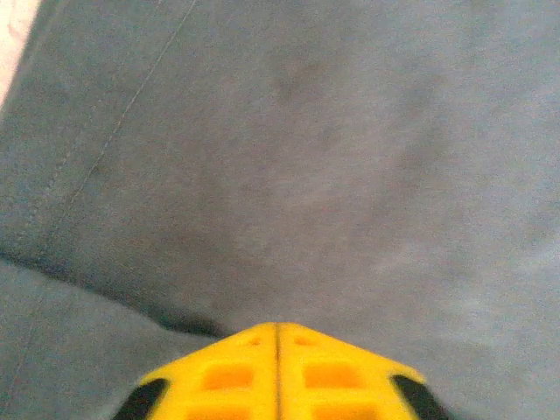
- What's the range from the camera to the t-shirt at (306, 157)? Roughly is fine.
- Close to 10 centimeters.
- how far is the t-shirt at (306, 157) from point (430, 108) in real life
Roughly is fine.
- The distance is about 4 centimeters.
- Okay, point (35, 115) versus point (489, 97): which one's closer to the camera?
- That's point (35, 115).
